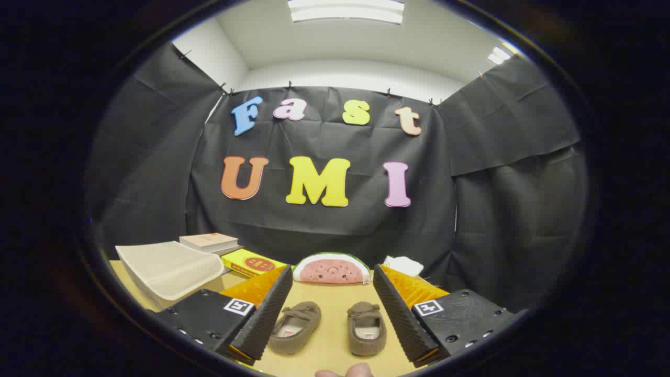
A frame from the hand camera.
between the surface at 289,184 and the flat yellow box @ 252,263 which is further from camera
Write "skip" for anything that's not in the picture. My answer is the surface at 289,184.
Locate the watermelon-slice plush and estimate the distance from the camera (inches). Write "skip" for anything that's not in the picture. 332,268, 22 in
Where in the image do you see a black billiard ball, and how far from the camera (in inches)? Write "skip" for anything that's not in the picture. skip
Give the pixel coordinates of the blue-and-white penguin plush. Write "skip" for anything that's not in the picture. skip
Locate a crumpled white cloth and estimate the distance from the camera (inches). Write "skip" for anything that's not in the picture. 402,265, 22 in
